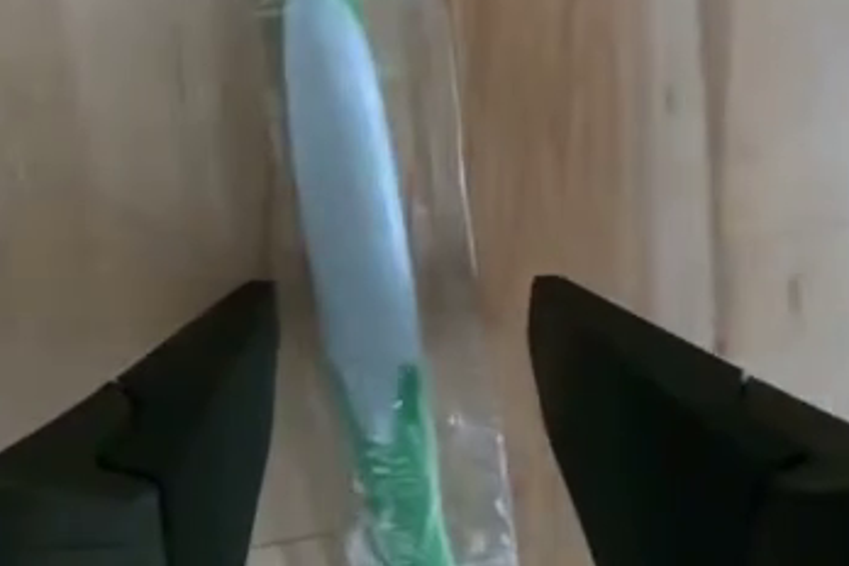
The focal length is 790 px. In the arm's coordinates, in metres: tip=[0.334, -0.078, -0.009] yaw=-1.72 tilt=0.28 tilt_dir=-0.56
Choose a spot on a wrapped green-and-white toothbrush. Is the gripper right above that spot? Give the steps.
Wrapped green-and-white toothbrush: at (352, 259)
Spot straight below the gripper: (415, 306)
Offset right in the picture ≈ -0.009 m
Offset up in the picture ≈ 0.008 m
Picture right, in the arm's axes = (cos(yaw), sin(yaw)) = (cos(-1.72), sin(-1.72)) = (-0.149, -0.989)
Picture up, in the arm's axes = (-sin(yaw), cos(yaw)) = (0.989, -0.149)
Move = offset right × picture right + offset up × picture up = -0.009 × (-0.149, -0.989) + 0.008 × (0.989, -0.149) = (0.009, 0.008) m
Target = tip + move = (0.334, -0.078) + (0.009, 0.008) = (0.343, -0.070) m
Length of the move = √(0.009² + 0.008²) = 0.012 m
Lined up (within 0.02 m)? 0.012 < 0.02, so yes
